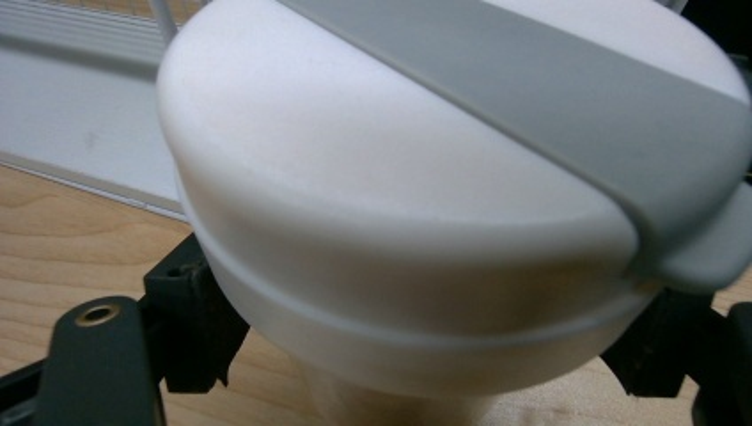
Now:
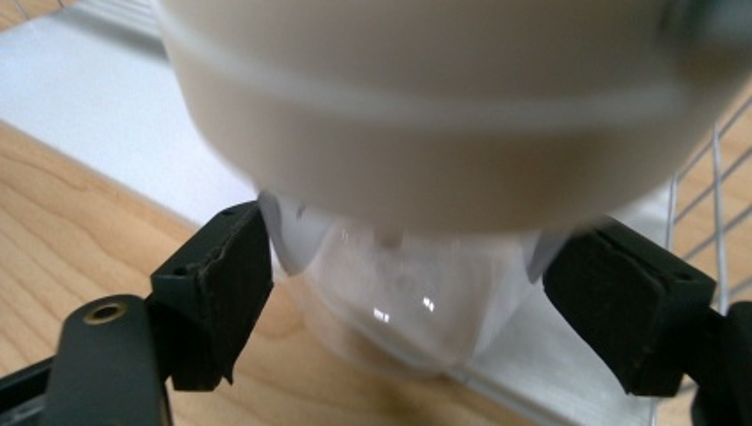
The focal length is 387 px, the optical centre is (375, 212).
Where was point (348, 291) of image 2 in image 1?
[64, 163]
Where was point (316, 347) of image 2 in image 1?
[47, 207]
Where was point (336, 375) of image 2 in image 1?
[57, 220]
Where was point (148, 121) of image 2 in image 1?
out of view
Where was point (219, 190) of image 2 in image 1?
out of view
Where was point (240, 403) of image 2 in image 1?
out of view
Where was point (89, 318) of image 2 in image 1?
on the gripper
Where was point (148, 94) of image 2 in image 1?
out of view
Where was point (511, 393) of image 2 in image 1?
[164, 201]
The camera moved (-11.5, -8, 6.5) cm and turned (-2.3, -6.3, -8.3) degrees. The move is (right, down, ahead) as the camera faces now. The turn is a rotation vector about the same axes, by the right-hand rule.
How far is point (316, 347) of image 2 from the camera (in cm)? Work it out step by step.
Same point in image 1: (47, 207)
Lens distortion: small
With the camera's turn undone = (47, 207) rotated by (2.3, 6.3, 8.3) degrees = (118, 152)
Shift in x = 118 − 316 = -198 px
Pixels from centre = 118 − 375 = -257 px
Depth = (focal length × move right − pixels from centre × move ahead) / shift = (387 × (-11.5) − (-257) × 6.5) / (-198) = (-4450.5 − (-1670.5)) / (-198) = -2780 / (-198) = 14.0 cm
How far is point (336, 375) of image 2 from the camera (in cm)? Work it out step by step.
Same point in image 1: (57, 220)
Lens distortion: small
With the camera's turn undone = (57, 220) rotated by (2.3, 6.3, 8.3) degrees = (125, 165)
Shift in x = 125 − 336 = -211 px
Pixels from centre = 125 − 375 = -250 px
Depth = (focal length × move right − pixels from centre × move ahead) / shift = (387 × (-11.5) − (-250) × 6.5) / (-211) = (-4450.5 − (-1625)) / (-211) = -2825.5 / (-211) = 13.4 cm
